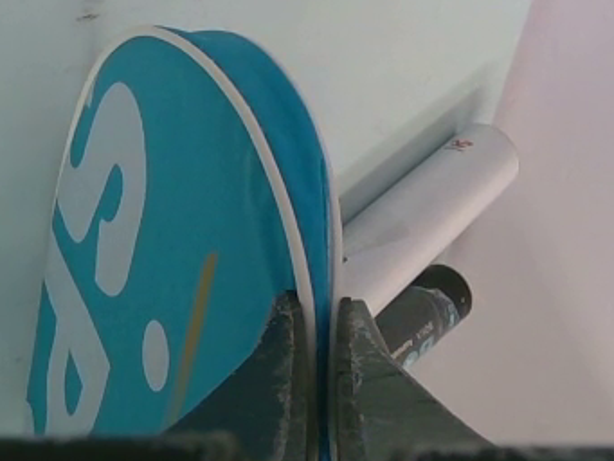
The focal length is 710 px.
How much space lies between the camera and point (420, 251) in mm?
535

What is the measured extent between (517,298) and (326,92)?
419mm

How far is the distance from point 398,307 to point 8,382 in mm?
387

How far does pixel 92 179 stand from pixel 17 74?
0.051 m

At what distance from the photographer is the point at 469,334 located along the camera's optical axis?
0.824 m

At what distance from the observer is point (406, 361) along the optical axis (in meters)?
0.643

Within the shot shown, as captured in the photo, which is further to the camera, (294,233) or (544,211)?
(544,211)

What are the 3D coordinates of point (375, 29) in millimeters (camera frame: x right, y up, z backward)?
(44, 129, -451)

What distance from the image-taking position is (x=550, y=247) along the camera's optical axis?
0.714 metres

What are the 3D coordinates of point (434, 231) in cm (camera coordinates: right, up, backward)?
(10.0, -0.1, -54.4)

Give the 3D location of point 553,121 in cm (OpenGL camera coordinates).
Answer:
(23.7, 10.5, -66.6)

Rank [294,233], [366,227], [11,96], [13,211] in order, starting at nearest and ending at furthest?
1. [294,233]
2. [11,96]
3. [13,211]
4. [366,227]

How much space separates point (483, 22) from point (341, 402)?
0.535 metres

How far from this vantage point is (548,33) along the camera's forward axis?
0.641 metres

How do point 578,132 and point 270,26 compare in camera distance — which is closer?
point 270,26

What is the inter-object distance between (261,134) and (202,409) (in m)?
0.084

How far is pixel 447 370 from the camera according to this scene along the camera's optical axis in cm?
86.5

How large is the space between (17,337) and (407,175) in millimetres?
336

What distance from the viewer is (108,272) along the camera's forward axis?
0.252 metres

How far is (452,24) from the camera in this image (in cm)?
53.0

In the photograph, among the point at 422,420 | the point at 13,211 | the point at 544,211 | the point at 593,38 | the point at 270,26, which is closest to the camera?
the point at 422,420

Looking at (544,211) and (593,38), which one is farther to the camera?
(544,211)

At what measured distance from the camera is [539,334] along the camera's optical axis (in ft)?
2.488
